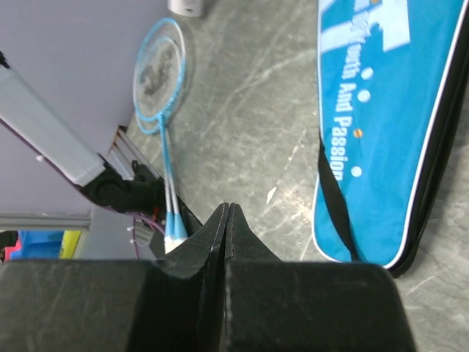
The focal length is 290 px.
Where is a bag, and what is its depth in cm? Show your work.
Pixel: (393, 56)
Edges: (320, 135), (453, 138)
Span in pixels = √((453 - 320)² + (138 - 135)²) = 133 px
Physical span ≈ 12.4 cm
Distance = focal length × physical span / span in pixels = 290 × 12.4 / 133 = 27.0 cm
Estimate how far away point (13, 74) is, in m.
0.363
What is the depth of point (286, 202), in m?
0.374
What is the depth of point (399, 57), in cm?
27.3
